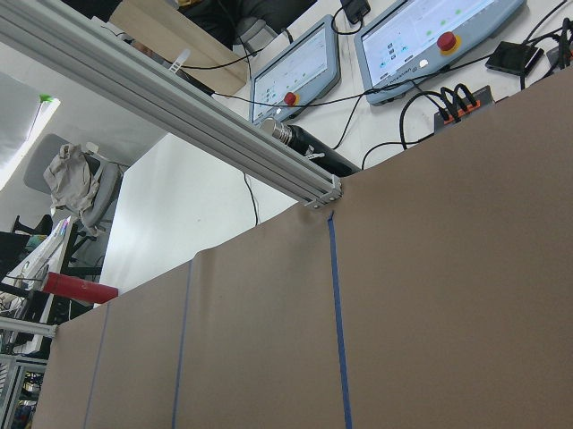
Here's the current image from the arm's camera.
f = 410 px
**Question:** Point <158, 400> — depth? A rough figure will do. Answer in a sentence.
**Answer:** From the viewpoint of this photo, point <158, 400> is 32 inches away.

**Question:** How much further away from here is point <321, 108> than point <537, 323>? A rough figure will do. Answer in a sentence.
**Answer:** The additional distance from the camera to point <321, 108>, beyond point <537, 323>, is 21 inches.

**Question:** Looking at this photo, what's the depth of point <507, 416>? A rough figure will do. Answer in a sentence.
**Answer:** From the viewpoint of this photo, point <507, 416> is 15 inches away.

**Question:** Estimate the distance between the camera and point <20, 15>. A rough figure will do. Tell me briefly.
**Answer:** The image puts point <20, 15> at a depth of 15 inches.

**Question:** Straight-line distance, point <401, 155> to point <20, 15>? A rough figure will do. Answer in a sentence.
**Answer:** The vector from point <401, 155> to point <20, 15> has a length of 19 inches.

